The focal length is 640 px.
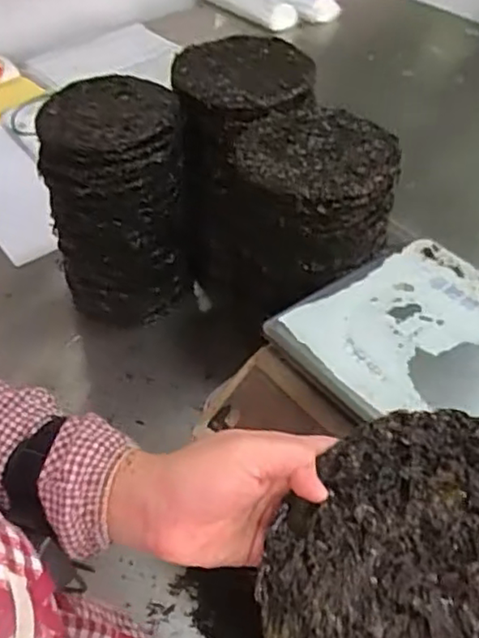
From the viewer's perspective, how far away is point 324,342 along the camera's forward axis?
1.987 feet

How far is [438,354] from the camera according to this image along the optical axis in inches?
23.97

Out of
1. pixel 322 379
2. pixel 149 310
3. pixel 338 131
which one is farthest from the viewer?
pixel 149 310

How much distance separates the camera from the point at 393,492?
0.350 meters

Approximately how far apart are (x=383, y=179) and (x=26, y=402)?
535 millimetres

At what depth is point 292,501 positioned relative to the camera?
354 millimetres

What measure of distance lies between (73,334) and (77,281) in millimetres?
89

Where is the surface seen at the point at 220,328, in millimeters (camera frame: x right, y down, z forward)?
(-30, 16, 1000)

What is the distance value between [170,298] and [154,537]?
2.347 ft

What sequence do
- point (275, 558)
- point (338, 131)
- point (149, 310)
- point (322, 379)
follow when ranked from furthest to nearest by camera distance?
point (149, 310) → point (338, 131) → point (322, 379) → point (275, 558)

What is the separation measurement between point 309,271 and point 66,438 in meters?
0.522

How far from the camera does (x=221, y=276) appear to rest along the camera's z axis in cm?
109.8

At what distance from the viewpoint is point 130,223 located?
2.970 ft

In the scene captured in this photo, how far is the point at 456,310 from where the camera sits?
0.646 m

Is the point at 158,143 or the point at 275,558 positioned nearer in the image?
the point at 275,558

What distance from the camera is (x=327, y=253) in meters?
0.818

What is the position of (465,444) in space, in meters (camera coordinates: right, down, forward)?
(0.126, 0.071, 0.355)

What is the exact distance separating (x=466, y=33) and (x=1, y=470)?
1.890 metres

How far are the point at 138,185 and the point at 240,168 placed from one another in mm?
150

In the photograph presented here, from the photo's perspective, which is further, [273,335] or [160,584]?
[160,584]

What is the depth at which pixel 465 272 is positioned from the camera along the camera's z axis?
683mm

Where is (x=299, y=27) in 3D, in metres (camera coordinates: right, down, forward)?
(0.162, -0.800, 1.872)
